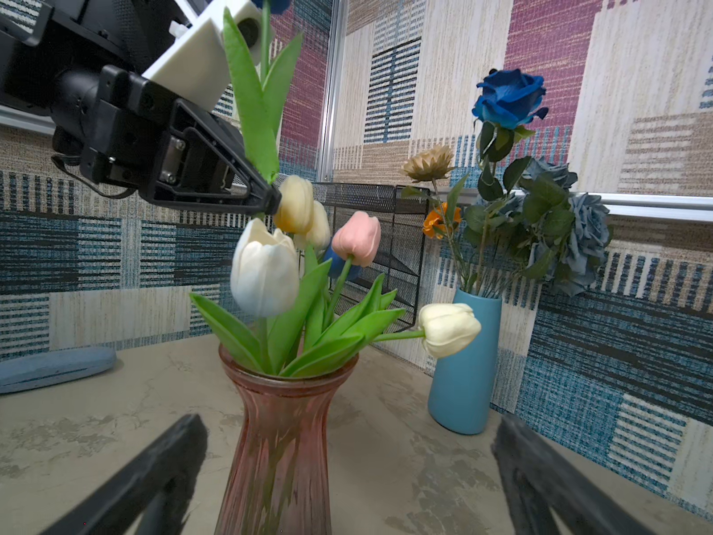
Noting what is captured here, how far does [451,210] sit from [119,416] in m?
0.595

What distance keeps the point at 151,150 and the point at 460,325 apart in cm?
23.0

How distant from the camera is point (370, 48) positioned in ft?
2.674

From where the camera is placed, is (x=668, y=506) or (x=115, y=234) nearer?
(x=668, y=506)

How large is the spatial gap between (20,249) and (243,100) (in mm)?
647

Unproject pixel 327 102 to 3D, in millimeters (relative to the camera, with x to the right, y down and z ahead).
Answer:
(-91, -472, 914)

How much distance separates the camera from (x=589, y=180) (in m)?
0.511

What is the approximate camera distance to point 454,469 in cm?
42.9

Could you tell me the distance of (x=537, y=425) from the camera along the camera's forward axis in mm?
577

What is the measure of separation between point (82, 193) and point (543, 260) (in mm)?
822

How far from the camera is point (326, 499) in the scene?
0.773 ft

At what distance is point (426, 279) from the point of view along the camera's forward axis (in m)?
0.737

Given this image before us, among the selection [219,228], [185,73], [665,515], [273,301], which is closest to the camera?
[273,301]

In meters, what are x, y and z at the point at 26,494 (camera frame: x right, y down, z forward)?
(-0.344, 0.221, 0.306)

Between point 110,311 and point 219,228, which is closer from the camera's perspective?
point 110,311

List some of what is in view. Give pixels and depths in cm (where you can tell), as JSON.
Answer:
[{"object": "pink vase", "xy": [288, 417], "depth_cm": 19.1}, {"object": "topmost blue tulip", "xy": [273, 5]}]

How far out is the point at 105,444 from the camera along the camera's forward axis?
1.248 feet

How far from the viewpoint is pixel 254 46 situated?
202 millimetres
